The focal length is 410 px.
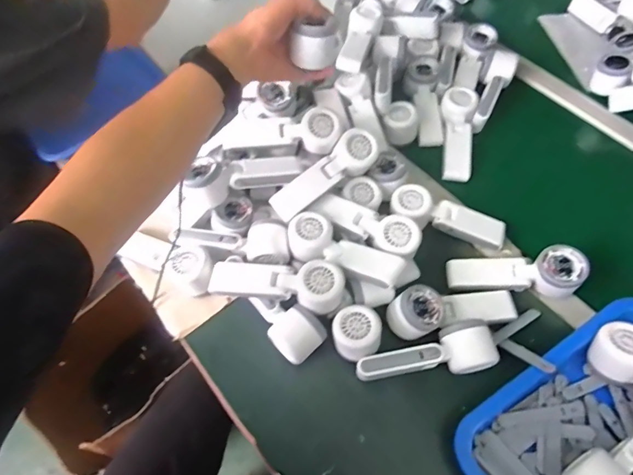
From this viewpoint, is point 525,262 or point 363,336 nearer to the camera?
point 363,336

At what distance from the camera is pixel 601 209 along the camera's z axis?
0.869 m

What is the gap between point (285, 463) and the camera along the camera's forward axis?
478 millimetres

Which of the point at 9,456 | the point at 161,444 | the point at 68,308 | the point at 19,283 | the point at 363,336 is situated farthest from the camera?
the point at 9,456

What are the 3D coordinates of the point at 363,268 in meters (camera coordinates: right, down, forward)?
(0.058, 0.038, 0.500)

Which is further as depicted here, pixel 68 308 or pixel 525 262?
pixel 525 262

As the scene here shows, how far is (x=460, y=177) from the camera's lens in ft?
2.161

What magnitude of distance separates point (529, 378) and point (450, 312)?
0.377 feet

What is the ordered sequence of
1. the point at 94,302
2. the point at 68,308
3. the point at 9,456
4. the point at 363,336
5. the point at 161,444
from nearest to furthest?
1. the point at 68,308
2. the point at 363,336
3. the point at 161,444
4. the point at 94,302
5. the point at 9,456

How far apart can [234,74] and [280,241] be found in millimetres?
216

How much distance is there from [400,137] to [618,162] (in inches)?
19.80

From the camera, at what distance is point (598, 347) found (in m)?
0.492

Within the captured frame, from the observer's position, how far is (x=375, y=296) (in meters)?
0.526

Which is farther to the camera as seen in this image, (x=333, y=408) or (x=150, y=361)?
(x=150, y=361)

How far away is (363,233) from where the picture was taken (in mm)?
542

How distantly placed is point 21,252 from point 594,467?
1.832 ft

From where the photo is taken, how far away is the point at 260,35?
1.495 ft

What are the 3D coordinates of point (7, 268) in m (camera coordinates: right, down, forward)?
(-0.213, 0.021, 0.281)

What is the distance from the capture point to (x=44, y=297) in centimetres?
29.7

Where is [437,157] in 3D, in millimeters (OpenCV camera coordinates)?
(208, -137, 703)

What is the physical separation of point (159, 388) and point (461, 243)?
2.097ft

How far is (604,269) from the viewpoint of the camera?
0.865 m

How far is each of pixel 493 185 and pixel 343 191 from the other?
56.5cm
